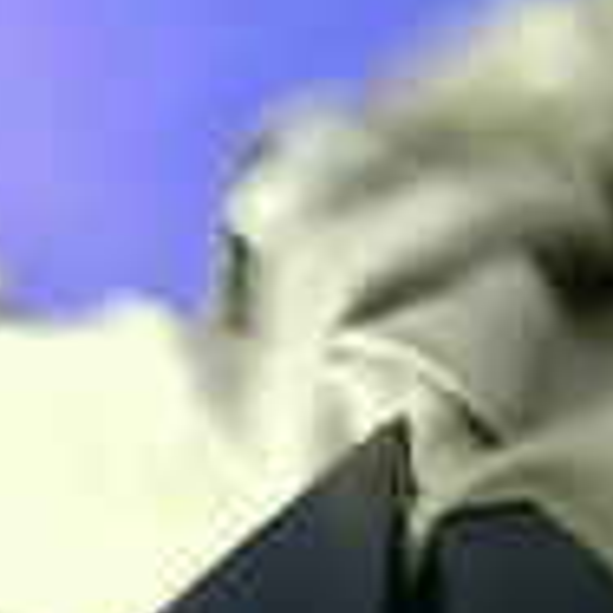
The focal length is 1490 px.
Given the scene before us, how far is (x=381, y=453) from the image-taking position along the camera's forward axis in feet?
0.51

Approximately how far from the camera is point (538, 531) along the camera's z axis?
0.13 m

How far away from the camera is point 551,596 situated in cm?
11.9

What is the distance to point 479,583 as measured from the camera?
123 mm

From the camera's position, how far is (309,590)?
0.394 ft

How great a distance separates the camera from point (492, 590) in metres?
0.12
